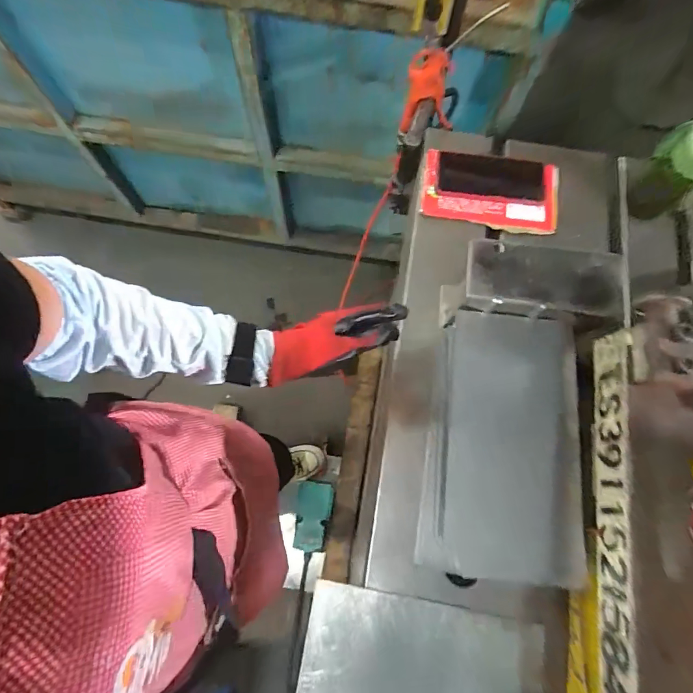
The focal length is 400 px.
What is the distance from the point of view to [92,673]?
178 millimetres

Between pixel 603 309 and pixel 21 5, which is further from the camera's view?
pixel 21 5

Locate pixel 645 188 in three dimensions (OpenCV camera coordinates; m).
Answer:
(0.431, -0.228, 0.575)

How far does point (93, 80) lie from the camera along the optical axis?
982 mm

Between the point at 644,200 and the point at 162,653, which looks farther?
the point at 644,200

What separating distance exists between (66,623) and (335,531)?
1.098 metres

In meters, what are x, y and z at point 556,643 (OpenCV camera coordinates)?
(0.231, 0.327, 0.438)

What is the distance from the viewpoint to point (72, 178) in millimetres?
1452

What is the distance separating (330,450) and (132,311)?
1035 millimetres

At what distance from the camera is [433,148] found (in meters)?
0.630

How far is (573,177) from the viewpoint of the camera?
637mm

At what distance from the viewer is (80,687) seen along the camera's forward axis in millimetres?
173

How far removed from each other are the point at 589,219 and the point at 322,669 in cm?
70.3

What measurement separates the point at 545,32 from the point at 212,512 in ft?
3.031

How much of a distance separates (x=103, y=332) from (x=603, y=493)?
49.1 cm

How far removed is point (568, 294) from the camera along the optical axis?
0.427 metres

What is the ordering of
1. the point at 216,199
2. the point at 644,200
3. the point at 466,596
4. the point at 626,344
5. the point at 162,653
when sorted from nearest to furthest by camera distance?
the point at 162,653 → the point at 626,344 → the point at 466,596 → the point at 644,200 → the point at 216,199

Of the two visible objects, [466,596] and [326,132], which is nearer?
[466,596]

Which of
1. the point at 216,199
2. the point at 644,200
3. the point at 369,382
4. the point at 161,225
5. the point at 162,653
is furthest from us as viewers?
the point at 161,225

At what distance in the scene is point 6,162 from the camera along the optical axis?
4.677 ft

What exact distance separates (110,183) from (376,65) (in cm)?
106.1

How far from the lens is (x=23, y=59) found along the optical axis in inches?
37.69

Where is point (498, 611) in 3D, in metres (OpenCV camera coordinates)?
(0.170, 0.296, 0.445)
